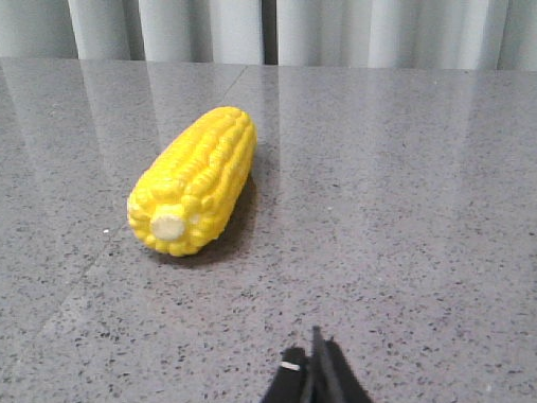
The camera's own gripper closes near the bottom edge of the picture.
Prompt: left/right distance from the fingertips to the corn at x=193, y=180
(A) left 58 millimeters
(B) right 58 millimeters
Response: A

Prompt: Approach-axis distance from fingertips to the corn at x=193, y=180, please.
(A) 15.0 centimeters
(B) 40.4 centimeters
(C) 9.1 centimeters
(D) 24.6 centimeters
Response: A

